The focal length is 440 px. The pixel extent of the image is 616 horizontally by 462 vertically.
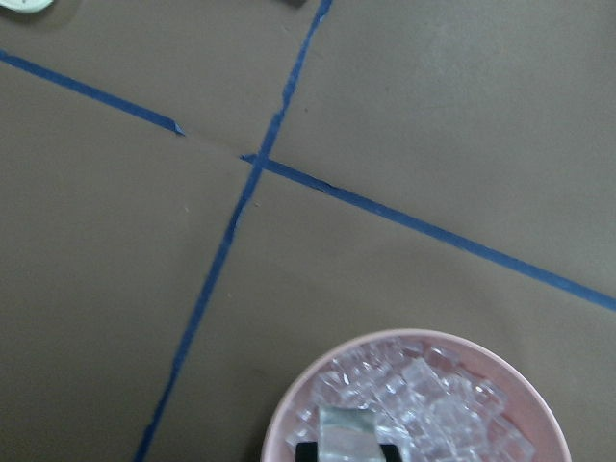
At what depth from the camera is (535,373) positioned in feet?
1.24

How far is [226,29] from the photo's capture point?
407 millimetres

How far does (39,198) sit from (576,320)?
0.49 meters

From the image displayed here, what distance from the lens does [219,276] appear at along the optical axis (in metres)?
0.40

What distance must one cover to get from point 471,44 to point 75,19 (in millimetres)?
365

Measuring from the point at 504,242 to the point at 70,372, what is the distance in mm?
404

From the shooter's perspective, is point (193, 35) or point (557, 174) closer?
point (557, 174)

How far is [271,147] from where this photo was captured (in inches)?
15.76

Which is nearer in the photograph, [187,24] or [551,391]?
[551,391]

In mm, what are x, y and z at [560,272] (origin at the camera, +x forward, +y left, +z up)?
(380, -215, -37)

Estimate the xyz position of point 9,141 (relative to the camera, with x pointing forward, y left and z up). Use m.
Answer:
(0.415, 0.281, 0.083)

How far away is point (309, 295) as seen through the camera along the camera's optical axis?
393 millimetres

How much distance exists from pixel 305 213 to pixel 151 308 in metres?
0.16

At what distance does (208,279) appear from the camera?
399mm

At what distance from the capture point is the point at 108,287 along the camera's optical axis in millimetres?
404

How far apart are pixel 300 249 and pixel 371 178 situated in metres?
0.09

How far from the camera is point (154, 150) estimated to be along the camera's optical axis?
40.7 centimetres

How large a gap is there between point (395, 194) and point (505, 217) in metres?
0.10

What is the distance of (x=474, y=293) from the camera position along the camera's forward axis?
384mm

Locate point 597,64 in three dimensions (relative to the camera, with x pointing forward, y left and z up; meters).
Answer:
(0.385, -0.251, 0.143)

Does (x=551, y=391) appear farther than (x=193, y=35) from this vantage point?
No
